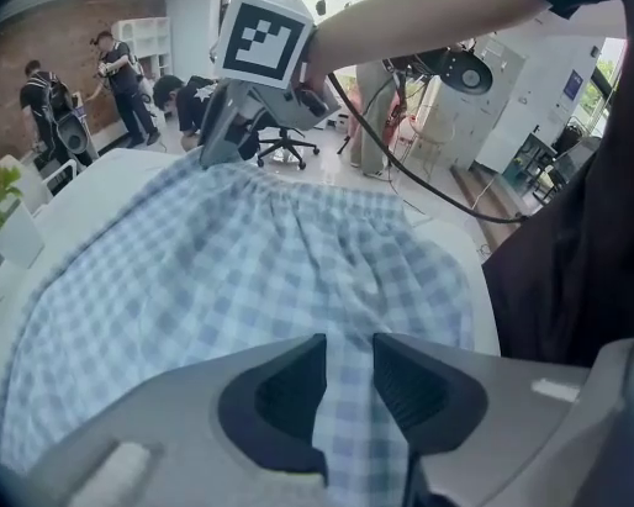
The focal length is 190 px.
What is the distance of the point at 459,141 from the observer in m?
1.765

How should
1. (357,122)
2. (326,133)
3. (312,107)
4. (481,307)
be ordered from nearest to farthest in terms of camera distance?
(481,307) → (312,107) → (357,122) → (326,133)

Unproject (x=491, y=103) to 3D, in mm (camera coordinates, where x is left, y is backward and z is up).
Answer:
(-2073, -1247, 1862)

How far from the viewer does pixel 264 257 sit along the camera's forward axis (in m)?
0.146

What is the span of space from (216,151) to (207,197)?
6.4cm

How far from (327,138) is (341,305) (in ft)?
8.485

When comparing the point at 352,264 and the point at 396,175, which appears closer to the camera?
the point at 352,264

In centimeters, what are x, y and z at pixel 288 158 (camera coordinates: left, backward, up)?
(31.4, -176.3, 95.7)

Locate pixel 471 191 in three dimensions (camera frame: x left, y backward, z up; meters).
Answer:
(-1.773, -1.637, 0.710)

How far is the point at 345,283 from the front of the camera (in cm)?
13.5

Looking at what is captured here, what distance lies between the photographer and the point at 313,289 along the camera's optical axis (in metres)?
0.137

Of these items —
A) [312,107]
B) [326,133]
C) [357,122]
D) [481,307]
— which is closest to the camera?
[481,307]

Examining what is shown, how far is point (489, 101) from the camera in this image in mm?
1251

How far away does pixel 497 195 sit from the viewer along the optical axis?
59.93 inches

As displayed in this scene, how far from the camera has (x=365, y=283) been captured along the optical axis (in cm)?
14.0

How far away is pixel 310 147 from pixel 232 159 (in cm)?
211.2

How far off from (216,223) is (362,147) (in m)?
1.914

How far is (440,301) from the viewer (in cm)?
12.5

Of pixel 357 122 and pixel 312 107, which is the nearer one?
pixel 312 107

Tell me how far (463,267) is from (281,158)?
193.0 centimetres

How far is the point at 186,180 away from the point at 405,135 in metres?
2.631

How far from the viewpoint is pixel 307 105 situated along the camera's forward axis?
0.171 meters

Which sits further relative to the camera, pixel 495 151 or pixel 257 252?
pixel 495 151
